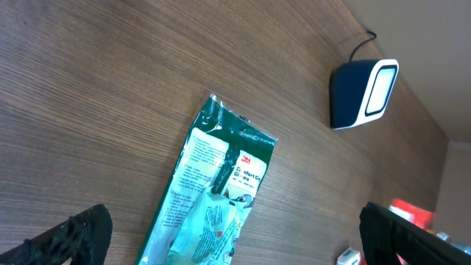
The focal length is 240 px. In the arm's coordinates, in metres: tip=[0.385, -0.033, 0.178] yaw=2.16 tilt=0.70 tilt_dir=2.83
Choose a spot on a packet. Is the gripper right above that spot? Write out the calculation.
Packet: pixel (223, 162)
Where the gripper would land: (135, 156)
Offset right in the picture ≈ 0.103 m
Offset up in the picture ≈ -0.012 m
Picture right, in the arm's axes = (cos(yaw), sin(yaw)) = (cos(2.16), sin(2.16)) = (-0.556, 0.831)
Picture up, in the arm's axes = (-sin(yaw), cos(yaw)) = (-0.831, -0.556)
Move = offset right * picture right + offset up * picture up = 0.103 * (-0.556, 0.831) + (-0.012) * (-0.831, -0.556) = (-0.047, 0.092) m
Goal = tip + move = (0.385, -0.033) + (-0.047, 0.092) = (0.338, 0.059) m
Distance to move = sqrt((-0.047)^2 + 0.092^2) = 0.103 m
Lined up (within 0.02 m)? 0.103 >= 0.02, so no
